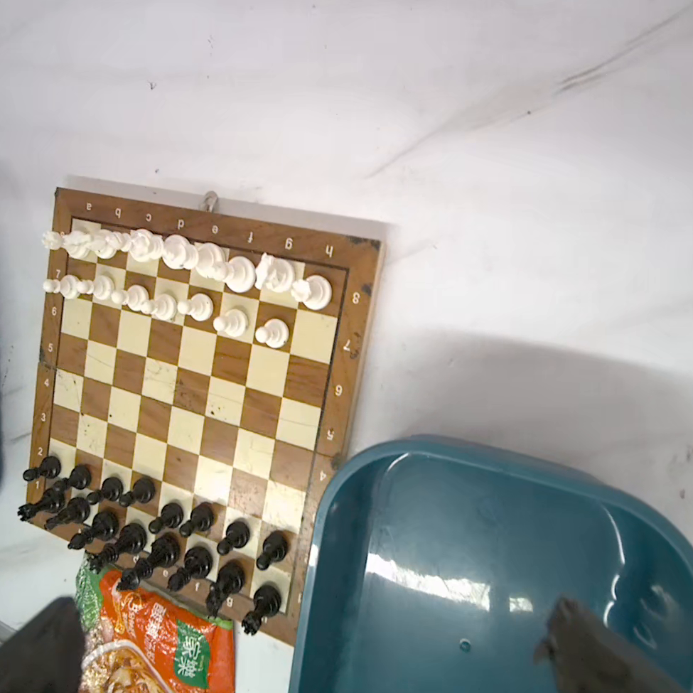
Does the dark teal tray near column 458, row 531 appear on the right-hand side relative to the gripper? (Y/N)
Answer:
Y
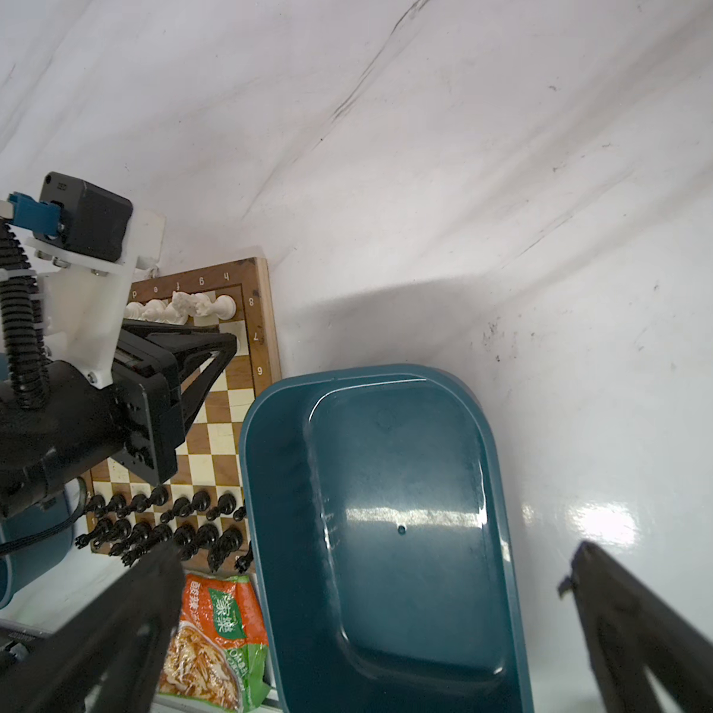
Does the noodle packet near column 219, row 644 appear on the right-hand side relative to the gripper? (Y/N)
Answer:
N
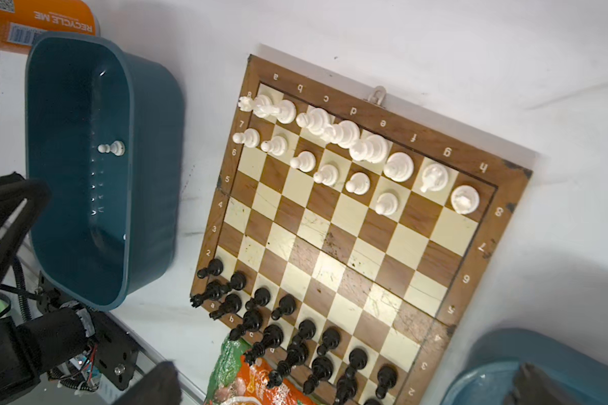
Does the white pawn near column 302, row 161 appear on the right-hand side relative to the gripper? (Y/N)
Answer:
N
